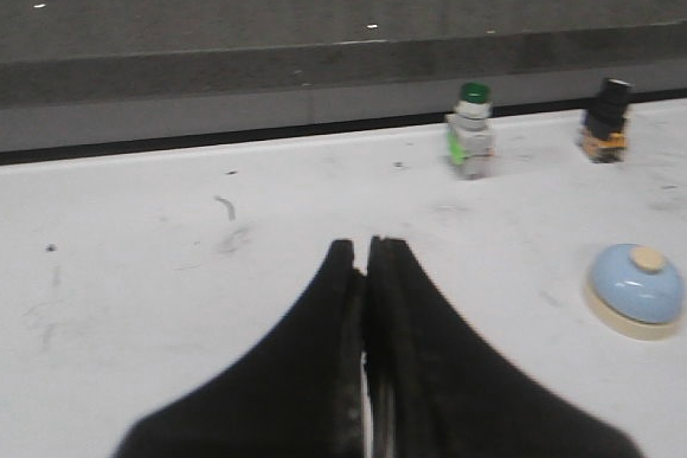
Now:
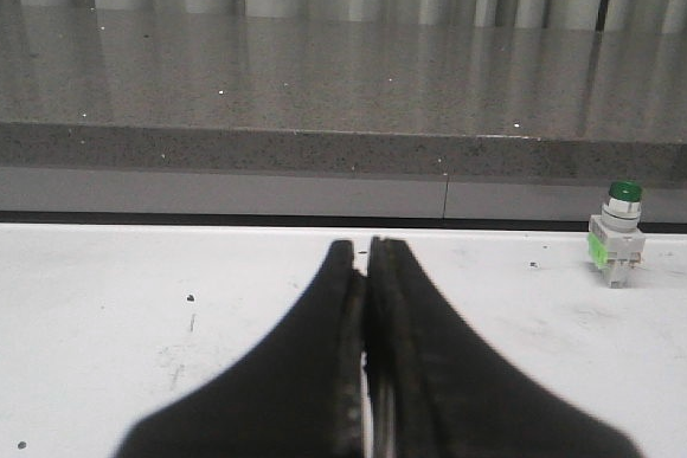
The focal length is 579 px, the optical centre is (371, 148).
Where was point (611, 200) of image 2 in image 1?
[463, 103]
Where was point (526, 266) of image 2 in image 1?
[392, 167]
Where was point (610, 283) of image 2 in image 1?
[467, 175]
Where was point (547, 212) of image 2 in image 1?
[409, 108]
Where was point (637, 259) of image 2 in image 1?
[489, 153]
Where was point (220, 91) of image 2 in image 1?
[38, 5]
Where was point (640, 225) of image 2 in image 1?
[494, 111]
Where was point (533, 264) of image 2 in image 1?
[398, 164]
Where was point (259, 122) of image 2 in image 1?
[90, 46]
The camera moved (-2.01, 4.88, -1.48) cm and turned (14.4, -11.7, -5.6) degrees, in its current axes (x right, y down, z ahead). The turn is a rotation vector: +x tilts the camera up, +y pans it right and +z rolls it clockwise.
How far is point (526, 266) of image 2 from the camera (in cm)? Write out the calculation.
In image 1: (392, 167)
Lens distortion: small
Without the rotation = (392, 167) rotated by (-14.4, 11.7, 5.6) degrees = (507, 328)
Shift in y = 328 - 266 = 62 px
Pixels from centre = 328 - 148 = 180 px
Depth = (focal length * move down - pixels from centre * move ahead) / shift = (579 * 4.88 - 180 * (-1.48)) / 62 = (2825.52 - (-266.4)) / 62 = 3091.92 / 62 = 49.9 cm
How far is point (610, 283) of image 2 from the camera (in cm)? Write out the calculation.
In image 1: (467, 175)
Lens distortion: small
Without the rotation = (467, 175) rotated by (-14.4, 11.7, 5.6) degrees = (592, 349)
Shift in y = 349 - 283 = 66 px
Pixels from centre = 349 - 148 = 201 px
Depth = (focal length * move down - pixels from centre * move ahead) / shift = (579 * 4.88 - 201 * (-1.48)) / 66 = (2825.52 - (-297.48)) / 66 = 3123 / 66 = 47.3 cm
